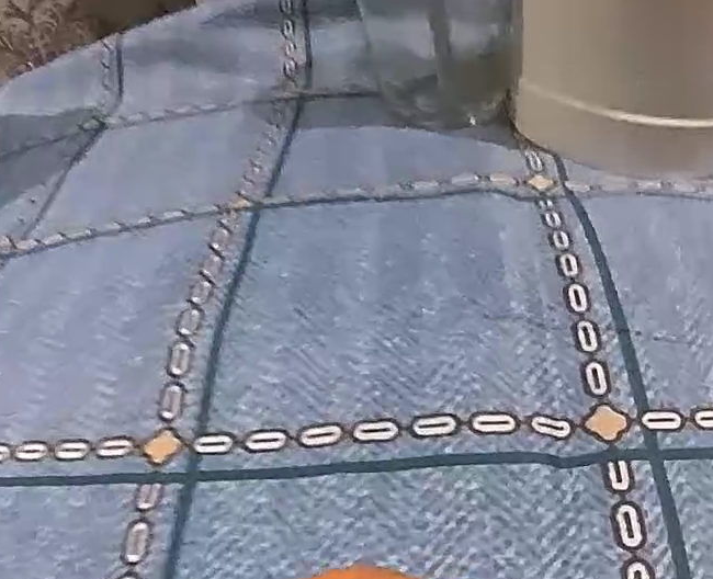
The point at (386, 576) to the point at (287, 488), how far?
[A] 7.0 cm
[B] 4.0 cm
[A] 7.0 cm
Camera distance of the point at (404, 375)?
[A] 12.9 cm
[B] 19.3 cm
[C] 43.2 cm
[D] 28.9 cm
[B] 19.3 cm
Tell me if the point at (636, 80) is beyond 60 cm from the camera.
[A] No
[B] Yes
[A] No
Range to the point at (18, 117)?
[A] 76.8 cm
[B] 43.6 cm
[B] 43.6 cm
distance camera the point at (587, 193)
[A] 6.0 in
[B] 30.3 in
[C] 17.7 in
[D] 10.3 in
[D] 10.3 in
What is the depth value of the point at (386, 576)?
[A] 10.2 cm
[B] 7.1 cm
[A] 10.2 cm
